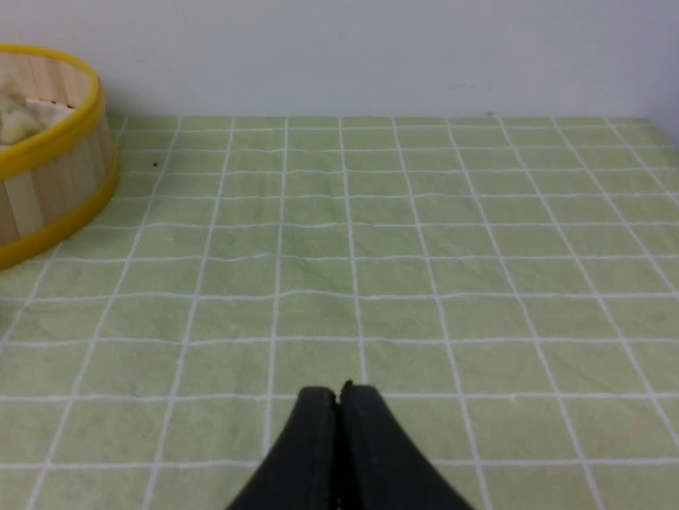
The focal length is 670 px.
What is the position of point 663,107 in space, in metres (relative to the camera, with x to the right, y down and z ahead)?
(0.282, -0.129, 0.598)

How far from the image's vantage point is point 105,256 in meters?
0.414

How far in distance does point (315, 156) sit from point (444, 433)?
11.32 inches

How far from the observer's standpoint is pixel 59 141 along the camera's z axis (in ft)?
1.334

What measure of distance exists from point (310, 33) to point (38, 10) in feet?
0.733

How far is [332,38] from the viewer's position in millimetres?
561

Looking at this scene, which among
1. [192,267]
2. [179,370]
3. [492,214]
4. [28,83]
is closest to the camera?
[179,370]

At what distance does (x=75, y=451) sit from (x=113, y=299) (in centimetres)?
10.9

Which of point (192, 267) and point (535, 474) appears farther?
point (192, 267)

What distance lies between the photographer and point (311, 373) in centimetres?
33.1

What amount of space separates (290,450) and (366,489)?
1.3 centimetres

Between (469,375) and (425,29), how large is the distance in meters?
0.333

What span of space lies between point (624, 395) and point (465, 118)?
33.3 cm

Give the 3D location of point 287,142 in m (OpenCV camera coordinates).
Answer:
(-0.043, -0.093, 0.552)

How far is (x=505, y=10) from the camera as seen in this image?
550 millimetres

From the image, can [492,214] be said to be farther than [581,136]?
No

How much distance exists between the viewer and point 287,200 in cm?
47.4

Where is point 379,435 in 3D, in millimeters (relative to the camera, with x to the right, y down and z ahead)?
(6, 26, 95)

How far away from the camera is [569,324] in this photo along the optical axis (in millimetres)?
366

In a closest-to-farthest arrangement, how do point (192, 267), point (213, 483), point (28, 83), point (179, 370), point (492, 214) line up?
point (213, 483), point (179, 370), point (192, 267), point (492, 214), point (28, 83)

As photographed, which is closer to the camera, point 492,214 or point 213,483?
point 213,483

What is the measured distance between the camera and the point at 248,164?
0.518 meters

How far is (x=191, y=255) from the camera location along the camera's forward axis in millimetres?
415
